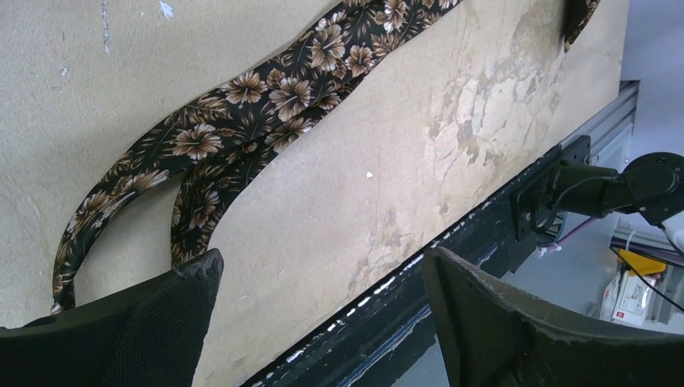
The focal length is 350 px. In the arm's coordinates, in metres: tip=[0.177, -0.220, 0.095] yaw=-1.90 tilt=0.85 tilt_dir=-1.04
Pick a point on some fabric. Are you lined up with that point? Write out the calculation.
Fabric: pixel (219, 139)
Where the gripper would land if it went straight down: (250, 211)
Error right in the image ≈ -0.022 m
Error up in the image ≈ 0.046 m
Image right, in the arm's axes = (cos(yaw), sin(yaw)) = (cos(-1.90), sin(-1.90)) = (-0.323, -0.946)
Image up, in the arm's axes = (-sin(yaw), cos(yaw)) = (0.946, -0.323)
Move = error right * image right + error up * image up = -0.022 * (-0.323, -0.946) + 0.046 * (0.946, -0.323) = (0.051, 0.006) m
Target = tip + move = (0.177, -0.220) + (0.051, 0.006) = (0.228, -0.214) m
Distance to move = sqrt(0.051^2 + 0.006^2) = 0.051 m
Lined up (within 0.02 m)? 0.051 >= 0.02, so no
